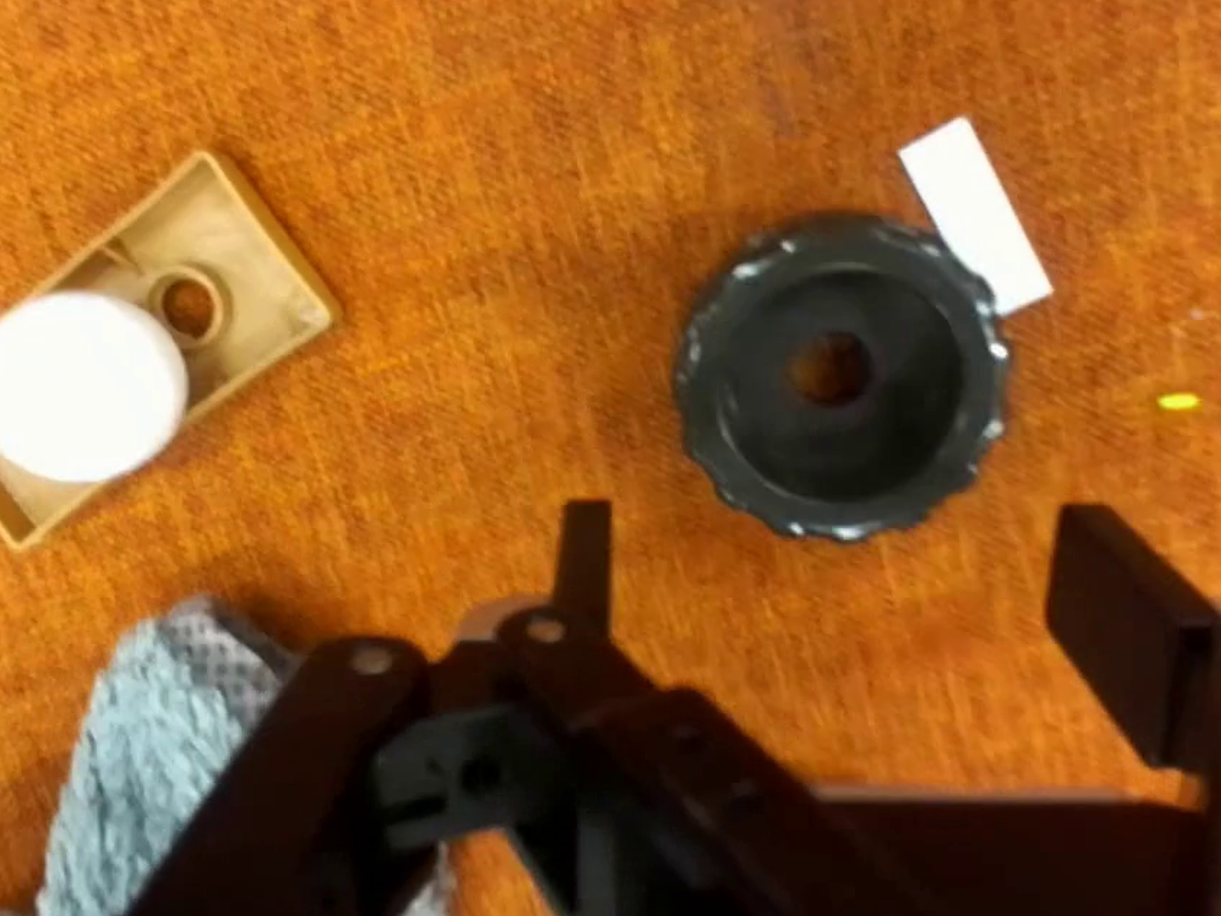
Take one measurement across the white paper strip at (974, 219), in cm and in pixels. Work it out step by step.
Physical size ≈ 3.9 cm
Opposite edges: (930, 131), (1020, 310)
Apparent size = √((1020 - 930)² + (310 - 131)²) = 200 px
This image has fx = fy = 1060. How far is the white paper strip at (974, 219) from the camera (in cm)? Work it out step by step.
Distance from the camera = focal length · physical size / apparent size = 1060 · 3.9 / 200 = 20.7 cm
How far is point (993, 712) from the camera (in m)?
0.233
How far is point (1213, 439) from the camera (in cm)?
21.4
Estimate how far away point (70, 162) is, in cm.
22.4
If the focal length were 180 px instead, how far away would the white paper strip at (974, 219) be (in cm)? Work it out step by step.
Distance from the camera = focal length · physical size / apparent size = 180 · 3.9 / 200 = 3.5 cm
